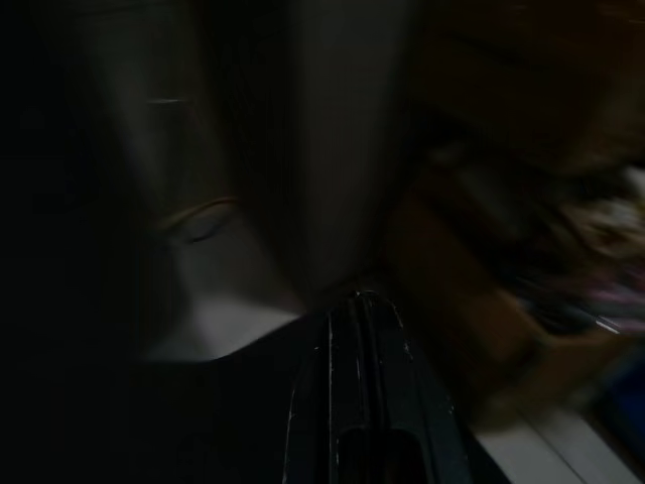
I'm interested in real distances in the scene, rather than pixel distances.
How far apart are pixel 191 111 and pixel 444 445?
0.993 meters

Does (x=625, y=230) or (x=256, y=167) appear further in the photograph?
(x=256, y=167)

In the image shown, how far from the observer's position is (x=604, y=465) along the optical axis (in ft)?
2.672

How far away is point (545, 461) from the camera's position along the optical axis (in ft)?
2.701

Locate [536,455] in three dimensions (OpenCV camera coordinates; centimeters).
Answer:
(44.2, 45.1, 83.0)

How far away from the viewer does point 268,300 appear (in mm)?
1032

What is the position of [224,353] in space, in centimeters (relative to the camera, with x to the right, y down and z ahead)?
(-22.1, 26.3, 91.2)

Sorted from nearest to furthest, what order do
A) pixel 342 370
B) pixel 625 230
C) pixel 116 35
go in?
1. pixel 342 370
2. pixel 625 230
3. pixel 116 35

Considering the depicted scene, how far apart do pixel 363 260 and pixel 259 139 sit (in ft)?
1.158

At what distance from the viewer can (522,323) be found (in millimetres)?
584

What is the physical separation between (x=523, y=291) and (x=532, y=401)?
0.867ft

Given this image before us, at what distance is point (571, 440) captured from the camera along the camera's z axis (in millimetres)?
848

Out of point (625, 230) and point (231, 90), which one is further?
point (231, 90)

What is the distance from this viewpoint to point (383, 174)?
0.824 meters

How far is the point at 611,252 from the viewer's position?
1.742ft

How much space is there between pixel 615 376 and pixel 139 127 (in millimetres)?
1102

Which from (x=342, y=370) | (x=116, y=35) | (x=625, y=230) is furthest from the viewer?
(x=116, y=35)

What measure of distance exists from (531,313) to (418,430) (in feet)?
1.995

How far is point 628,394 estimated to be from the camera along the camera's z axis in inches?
32.05

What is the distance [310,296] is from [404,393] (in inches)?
34.85

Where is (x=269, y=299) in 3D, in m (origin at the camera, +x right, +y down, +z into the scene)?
(-0.134, 0.162, 1.035)

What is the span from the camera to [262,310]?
1.011 meters
